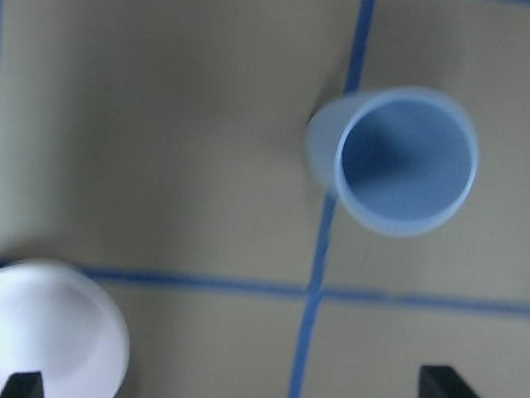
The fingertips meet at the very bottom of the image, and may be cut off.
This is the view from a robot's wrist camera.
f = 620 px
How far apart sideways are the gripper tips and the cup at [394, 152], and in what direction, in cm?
Right: 13.0 centimetres

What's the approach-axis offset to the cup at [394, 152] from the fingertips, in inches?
About 10.4 inches

